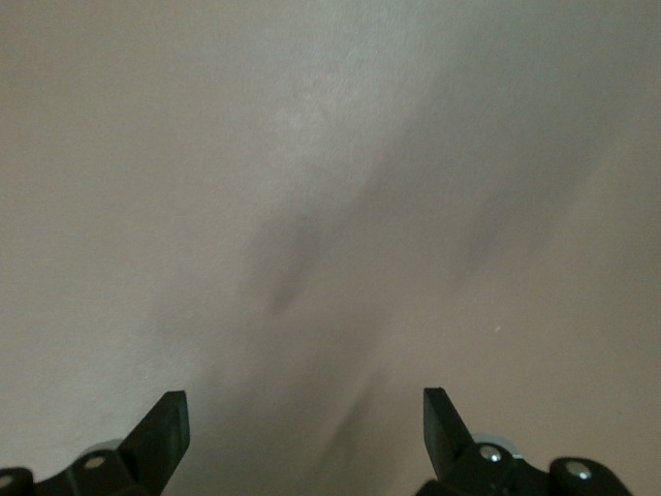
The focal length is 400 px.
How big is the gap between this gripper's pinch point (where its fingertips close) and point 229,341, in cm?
7.5

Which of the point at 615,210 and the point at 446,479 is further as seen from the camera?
the point at 615,210

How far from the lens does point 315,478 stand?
232 millimetres

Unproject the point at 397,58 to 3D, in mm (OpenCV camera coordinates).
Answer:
(36, -107, 222)

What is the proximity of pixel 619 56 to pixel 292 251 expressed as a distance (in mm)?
224

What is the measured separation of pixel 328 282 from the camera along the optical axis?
226mm

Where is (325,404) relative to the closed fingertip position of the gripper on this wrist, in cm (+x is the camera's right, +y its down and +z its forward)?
(0.7, 2.9, 6.6)

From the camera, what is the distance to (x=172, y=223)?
21.6 centimetres

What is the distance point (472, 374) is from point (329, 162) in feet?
0.491

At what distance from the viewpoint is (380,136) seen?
224 millimetres

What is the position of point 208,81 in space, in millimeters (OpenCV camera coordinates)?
(-67, -91, 214)

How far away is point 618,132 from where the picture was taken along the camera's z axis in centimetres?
23.6

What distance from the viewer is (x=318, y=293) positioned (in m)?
0.226

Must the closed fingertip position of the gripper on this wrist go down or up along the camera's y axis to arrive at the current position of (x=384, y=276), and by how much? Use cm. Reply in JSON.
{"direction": "up", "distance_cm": 4.4}

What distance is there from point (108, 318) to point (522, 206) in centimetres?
24.2

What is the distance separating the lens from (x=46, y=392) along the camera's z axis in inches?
8.46

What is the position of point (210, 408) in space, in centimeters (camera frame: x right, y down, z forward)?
(-6.9, 8.9, 22.4)

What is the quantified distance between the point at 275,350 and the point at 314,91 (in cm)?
14.6

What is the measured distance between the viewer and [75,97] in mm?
208

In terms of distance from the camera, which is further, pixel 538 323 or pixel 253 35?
pixel 538 323

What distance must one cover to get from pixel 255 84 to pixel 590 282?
0.228 meters

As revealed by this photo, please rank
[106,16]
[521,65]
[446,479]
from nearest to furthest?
[446,479]
[106,16]
[521,65]

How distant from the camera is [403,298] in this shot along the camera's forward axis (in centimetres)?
23.0

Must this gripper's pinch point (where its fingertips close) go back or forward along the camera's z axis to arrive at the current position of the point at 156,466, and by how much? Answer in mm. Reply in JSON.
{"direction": "back", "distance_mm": 42}

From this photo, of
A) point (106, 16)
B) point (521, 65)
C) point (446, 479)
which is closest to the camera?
point (446, 479)

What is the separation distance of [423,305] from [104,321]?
178 millimetres

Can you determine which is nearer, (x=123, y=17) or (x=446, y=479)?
(x=446, y=479)
